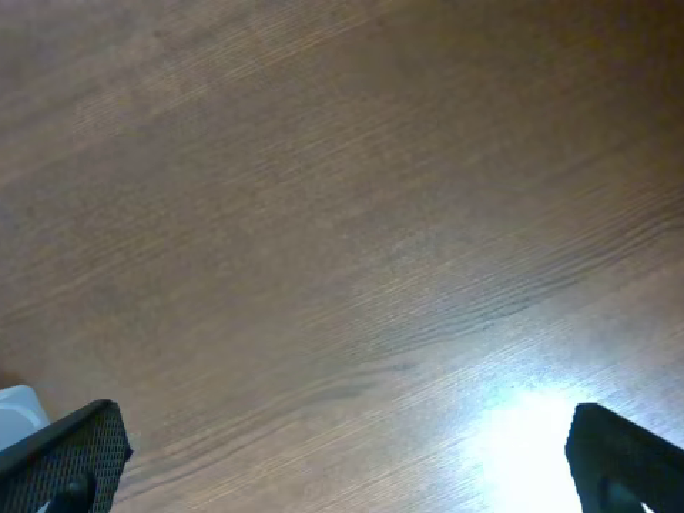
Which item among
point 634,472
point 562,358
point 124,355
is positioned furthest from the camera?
point 562,358

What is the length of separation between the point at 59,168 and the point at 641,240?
49.0cm

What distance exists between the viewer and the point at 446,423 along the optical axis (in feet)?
1.26

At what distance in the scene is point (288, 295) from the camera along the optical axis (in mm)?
377

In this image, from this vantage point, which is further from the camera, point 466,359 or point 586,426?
point 466,359

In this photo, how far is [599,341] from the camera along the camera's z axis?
394 mm

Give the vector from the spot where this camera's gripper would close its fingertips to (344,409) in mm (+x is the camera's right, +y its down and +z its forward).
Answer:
(2, 91, 284)

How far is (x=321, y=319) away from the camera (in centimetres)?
37.8

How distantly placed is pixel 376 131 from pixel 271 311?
0.17m

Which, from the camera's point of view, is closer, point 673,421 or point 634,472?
point 634,472

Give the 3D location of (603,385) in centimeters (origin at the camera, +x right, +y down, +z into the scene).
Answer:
(22.4, 11.0, 39.3)

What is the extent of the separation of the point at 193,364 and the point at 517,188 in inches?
12.02

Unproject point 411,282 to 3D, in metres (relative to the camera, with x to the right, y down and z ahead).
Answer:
(0.057, 0.022, 0.384)

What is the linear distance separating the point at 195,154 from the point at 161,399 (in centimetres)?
19.9

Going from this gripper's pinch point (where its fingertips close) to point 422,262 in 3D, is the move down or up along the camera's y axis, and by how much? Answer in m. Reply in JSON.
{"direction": "up", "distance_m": 0.029}

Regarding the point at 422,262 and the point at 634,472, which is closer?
the point at 634,472

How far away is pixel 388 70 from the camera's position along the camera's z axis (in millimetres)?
385

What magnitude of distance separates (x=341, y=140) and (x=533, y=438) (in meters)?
0.30

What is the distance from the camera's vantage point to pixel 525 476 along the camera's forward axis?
1.273ft

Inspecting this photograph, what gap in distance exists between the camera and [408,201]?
384 millimetres

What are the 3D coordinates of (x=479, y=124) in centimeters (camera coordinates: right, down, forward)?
(11.6, -11.1, 39.0)

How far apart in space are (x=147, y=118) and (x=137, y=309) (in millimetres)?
154

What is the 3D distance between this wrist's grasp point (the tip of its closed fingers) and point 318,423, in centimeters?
30.1

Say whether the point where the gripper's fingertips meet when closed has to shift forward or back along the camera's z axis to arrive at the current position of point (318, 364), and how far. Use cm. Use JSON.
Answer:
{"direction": "forward", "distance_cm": 28.3}

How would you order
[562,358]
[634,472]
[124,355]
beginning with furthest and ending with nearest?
[562,358] → [124,355] → [634,472]

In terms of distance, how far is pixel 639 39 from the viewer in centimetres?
40.0

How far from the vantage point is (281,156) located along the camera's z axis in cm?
37.8
